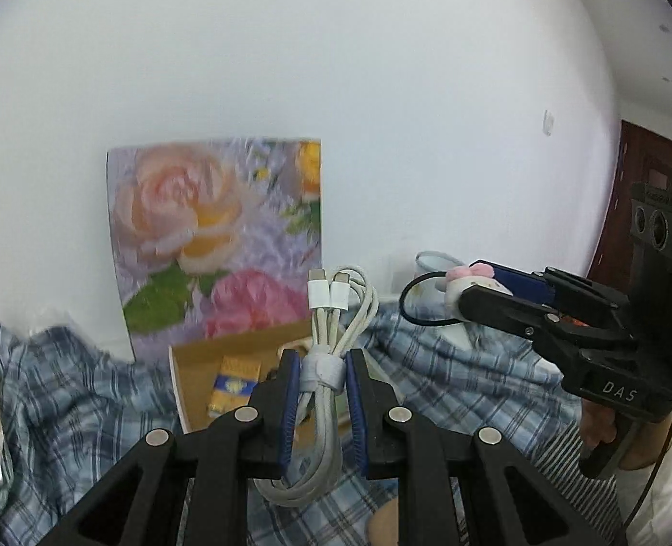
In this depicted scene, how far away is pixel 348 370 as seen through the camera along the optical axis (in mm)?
110

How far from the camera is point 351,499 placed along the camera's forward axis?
23.0cm

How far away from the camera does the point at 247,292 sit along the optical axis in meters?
0.39

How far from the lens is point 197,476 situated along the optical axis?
5.1 centimetres

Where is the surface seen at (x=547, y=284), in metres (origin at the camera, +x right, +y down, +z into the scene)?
(0.140, 0.006, 0.159)

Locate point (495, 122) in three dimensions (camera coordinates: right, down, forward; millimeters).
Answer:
(426, -399, 627)

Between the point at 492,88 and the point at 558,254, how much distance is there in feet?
3.59

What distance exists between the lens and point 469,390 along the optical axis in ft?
1.23

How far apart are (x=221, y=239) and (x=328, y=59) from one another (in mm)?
315

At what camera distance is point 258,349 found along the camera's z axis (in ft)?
1.28

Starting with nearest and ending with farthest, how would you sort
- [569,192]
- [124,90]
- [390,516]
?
[390,516], [124,90], [569,192]

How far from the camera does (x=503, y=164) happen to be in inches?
27.73

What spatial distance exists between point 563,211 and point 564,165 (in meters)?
0.24

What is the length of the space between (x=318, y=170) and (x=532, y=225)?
937 mm

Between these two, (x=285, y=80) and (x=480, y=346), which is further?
(x=480, y=346)

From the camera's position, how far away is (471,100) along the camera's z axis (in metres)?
0.56

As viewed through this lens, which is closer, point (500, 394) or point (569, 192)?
point (500, 394)

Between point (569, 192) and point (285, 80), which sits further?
point (569, 192)

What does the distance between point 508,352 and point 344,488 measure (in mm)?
366

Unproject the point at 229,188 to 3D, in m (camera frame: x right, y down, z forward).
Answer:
(-0.136, -0.109, 0.352)

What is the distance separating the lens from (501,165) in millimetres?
702

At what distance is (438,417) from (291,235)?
314 mm

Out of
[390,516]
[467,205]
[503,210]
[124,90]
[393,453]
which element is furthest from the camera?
[503,210]
